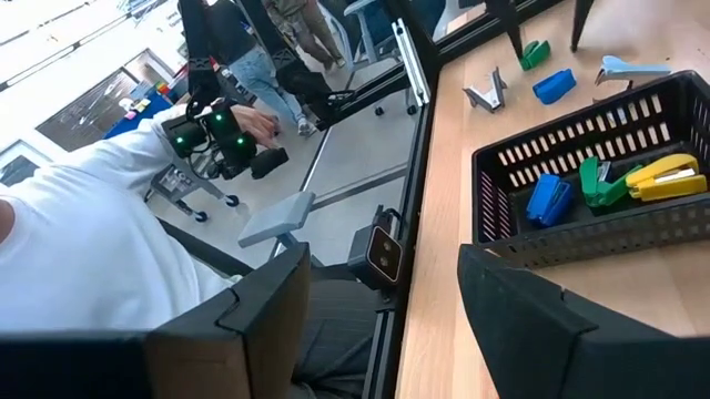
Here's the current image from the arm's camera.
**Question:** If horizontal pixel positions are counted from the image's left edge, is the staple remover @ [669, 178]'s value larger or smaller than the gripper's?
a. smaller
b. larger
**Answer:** b

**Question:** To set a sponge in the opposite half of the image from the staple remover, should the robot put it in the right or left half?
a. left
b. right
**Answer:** a

